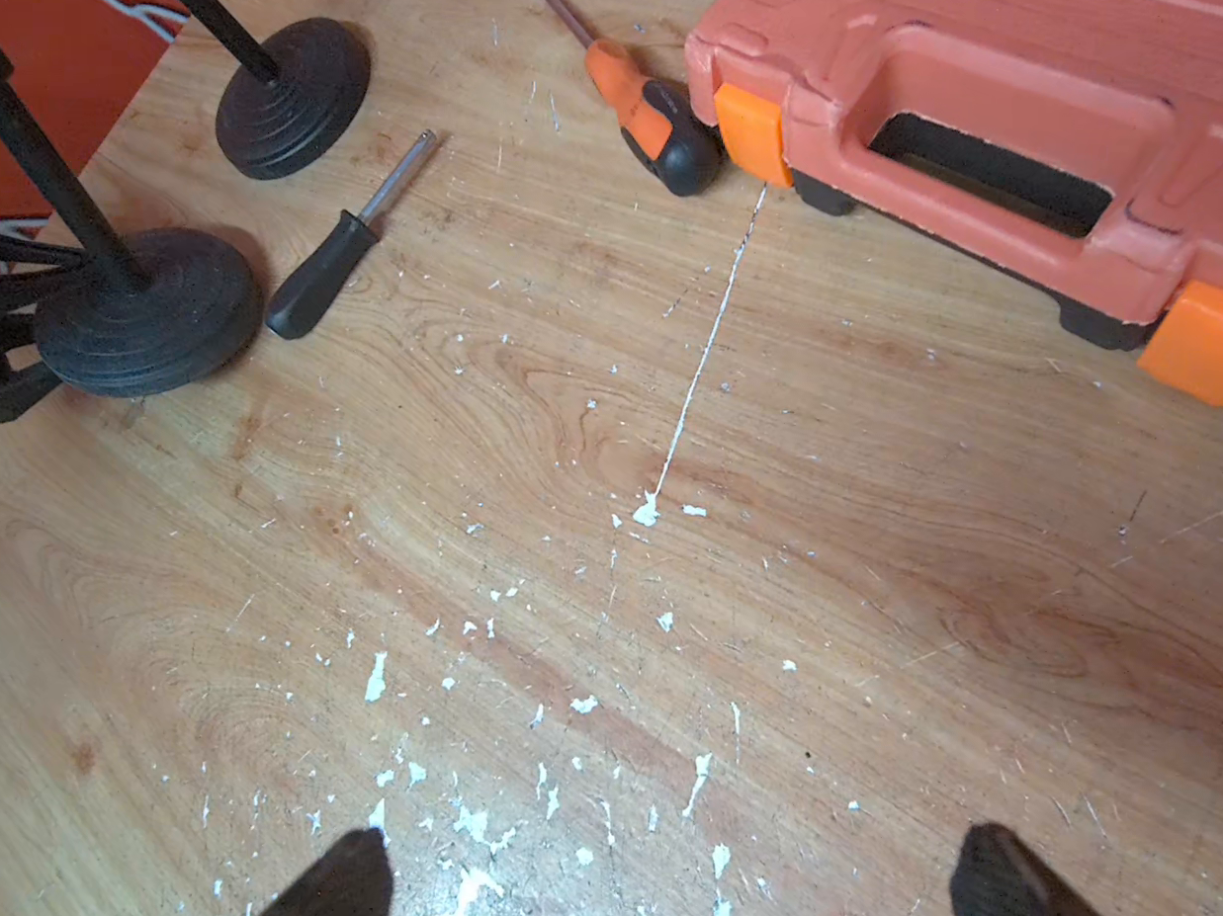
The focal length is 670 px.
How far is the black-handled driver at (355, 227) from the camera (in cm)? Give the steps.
True size: about 14.1 cm
Endpoints: (276, 334), (429, 130)
Size in the image = sqrt((429 - 276)^2 + (334 - 130)^2) = 255 px
Depth = focal length * true size / size in the image = 670 * 14.1 / 255 = 37.0 cm
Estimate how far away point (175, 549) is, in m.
0.363
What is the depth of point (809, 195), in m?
0.293
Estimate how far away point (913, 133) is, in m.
0.265
